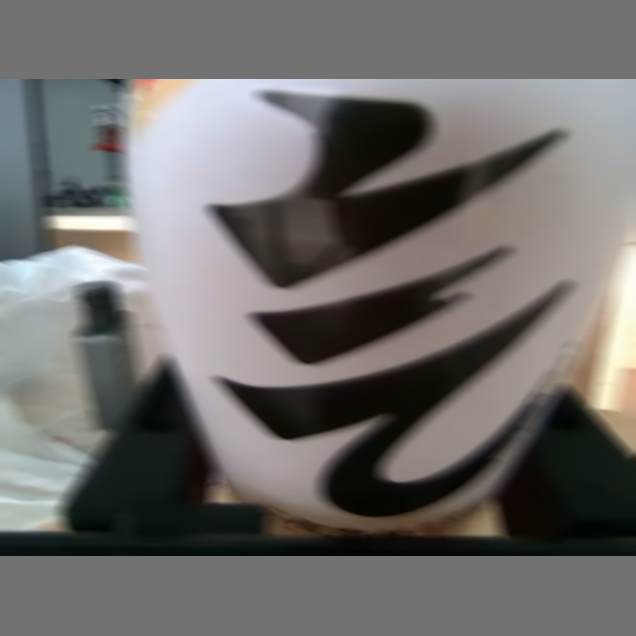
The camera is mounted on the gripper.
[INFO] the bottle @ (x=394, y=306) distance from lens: 2 inches.
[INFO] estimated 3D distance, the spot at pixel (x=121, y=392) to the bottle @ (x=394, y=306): 16 inches.
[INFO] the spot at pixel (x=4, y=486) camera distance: 13 inches.
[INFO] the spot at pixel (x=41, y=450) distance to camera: 15 inches.
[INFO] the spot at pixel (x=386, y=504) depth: 3 inches.
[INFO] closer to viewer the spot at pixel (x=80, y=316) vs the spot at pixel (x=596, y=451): The spot at pixel (x=596, y=451).
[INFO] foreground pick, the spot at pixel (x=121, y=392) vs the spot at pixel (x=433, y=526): The spot at pixel (x=433, y=526).
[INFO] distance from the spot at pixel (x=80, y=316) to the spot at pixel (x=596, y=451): 20 inches.
